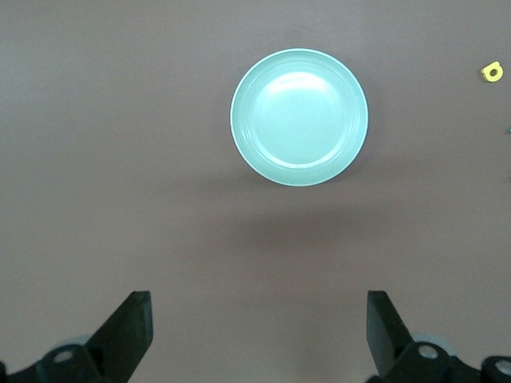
Prompt: If the end effector should aim straight at the green plate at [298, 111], what in-plane move is needed? Round it.
Response: 0.03 meters to the right / 0.10 meters up

Prompt: How far forward of the tool tip is the green plate, along the tool axis? Round it.
Response: Around 0.39 meters

